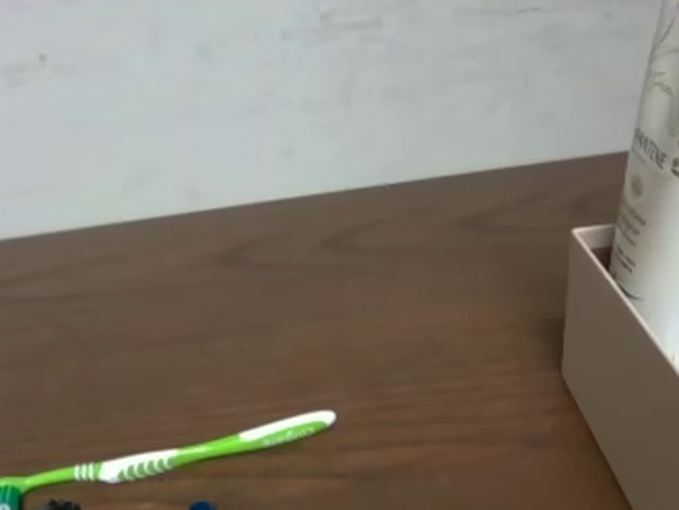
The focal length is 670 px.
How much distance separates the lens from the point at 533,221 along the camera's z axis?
1.740 ft

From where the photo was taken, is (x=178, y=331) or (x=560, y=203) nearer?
(x=178, y=331)

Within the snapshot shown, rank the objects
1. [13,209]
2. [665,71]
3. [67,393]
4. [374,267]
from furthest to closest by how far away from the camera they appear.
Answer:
[13,209] → [374,267] → [67,393] → [665,71]

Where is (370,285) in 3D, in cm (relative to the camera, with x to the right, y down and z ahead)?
(2.3, 2.2, 47.2)

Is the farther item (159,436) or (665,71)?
(159,436)

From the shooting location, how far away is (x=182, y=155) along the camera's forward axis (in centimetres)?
59.6

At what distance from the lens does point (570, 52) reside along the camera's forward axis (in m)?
0.587

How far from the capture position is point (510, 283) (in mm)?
454

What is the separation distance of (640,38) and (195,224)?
1.400 ft

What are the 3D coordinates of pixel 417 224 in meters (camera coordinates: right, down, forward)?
(0.065, -0.025, 0.549)

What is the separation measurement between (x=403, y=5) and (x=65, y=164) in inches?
12.30

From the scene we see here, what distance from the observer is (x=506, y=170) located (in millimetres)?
629

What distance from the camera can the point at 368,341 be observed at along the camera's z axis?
415 millimetres

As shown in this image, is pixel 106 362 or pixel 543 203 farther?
pixel 543 203

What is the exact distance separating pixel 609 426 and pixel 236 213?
39.2cm

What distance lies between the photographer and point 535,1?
564 mm

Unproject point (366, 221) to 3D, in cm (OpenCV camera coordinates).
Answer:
(2.4, -2.7, 56.3)

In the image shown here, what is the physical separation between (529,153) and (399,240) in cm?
18.5

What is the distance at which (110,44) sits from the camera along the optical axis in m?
0.550

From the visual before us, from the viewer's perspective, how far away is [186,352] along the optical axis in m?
0.429

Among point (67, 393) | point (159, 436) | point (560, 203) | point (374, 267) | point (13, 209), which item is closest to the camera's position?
point (159, 436)

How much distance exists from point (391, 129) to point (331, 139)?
54 mm

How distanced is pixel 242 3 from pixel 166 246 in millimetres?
203
